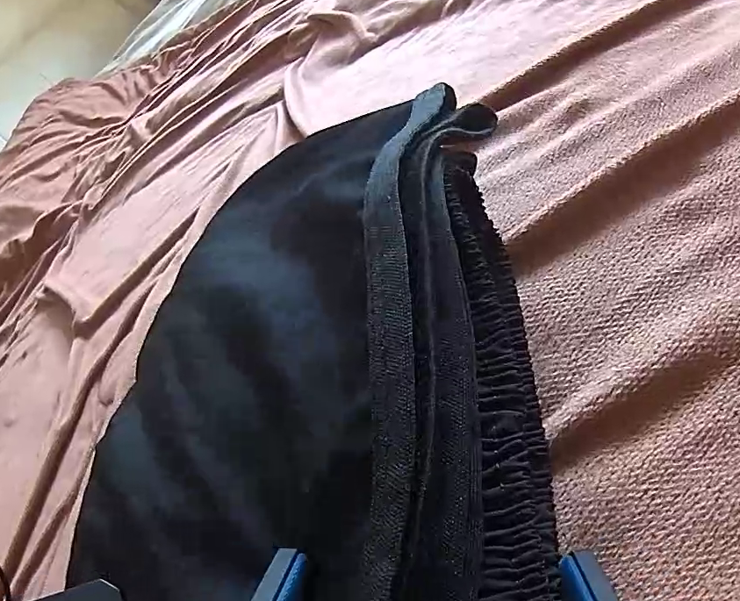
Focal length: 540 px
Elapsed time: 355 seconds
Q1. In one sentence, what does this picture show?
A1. It shows a folded black cloth item with a gathered edge lying on a rumpled pink cover, with gripper fingers at the bottom.

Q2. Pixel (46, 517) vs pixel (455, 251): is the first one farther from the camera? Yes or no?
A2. yes

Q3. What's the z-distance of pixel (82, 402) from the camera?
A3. 0.32 m

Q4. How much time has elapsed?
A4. The elapsed time is 355 seconds.

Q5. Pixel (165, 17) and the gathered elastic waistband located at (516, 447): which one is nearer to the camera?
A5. the gathered elastic waistband located at (516, 447)

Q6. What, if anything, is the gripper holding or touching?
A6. Nothing clearly held; its fingers are open around black fabric

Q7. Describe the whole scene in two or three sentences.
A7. A black piece of fabric, with flat bands and a gathered stretchy edge, lies folded on a wrinkled pink textured cover. The blue-tipped fingers of a gripper reach in from the bottom of the view. A pale surface shows in the top left corner.

